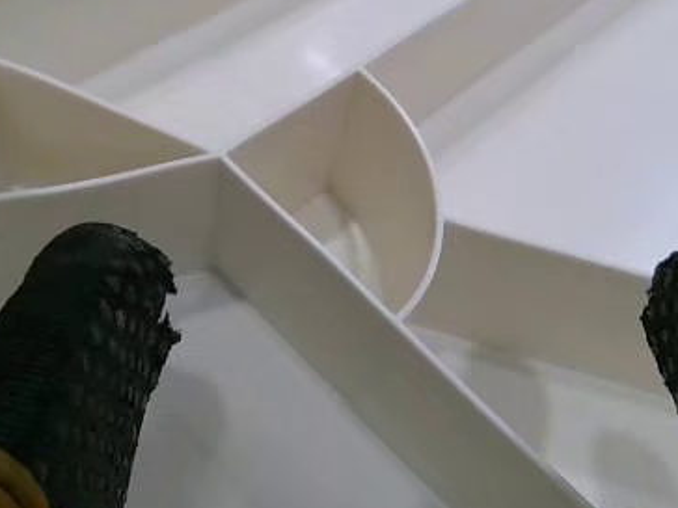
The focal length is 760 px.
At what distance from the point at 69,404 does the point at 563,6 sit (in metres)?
0.204

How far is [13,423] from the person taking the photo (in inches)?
2.45

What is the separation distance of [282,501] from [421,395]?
0.115 feet

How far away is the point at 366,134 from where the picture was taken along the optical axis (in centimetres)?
16.5

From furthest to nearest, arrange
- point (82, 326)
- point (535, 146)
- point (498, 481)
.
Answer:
point (535, 146), point (498, 481), point (82, 326)

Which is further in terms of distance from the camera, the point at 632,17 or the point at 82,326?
the point at 632,17

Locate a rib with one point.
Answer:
[356,365]

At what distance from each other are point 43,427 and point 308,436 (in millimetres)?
91

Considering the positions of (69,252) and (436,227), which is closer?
(69,252)

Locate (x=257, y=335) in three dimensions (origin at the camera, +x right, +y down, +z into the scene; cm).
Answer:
(-1.7, 1.7, 15.7)

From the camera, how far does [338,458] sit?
14.9 centimetres

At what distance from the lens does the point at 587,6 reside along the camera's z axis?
241mm

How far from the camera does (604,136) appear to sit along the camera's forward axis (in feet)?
0.700

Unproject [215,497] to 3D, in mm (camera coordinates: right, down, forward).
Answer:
(-23, 45, 140)

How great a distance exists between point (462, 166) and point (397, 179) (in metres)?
0.042

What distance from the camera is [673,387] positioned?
95mm

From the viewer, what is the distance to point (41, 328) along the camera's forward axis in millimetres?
72

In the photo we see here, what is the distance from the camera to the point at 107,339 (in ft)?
0.249
